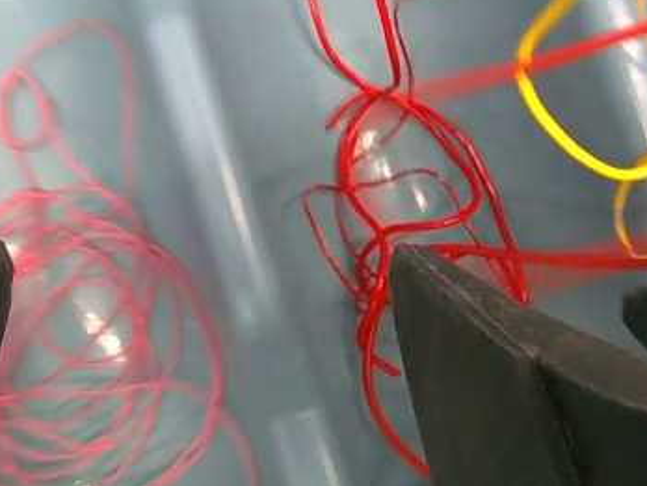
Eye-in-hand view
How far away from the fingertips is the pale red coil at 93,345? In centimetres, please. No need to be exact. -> 13
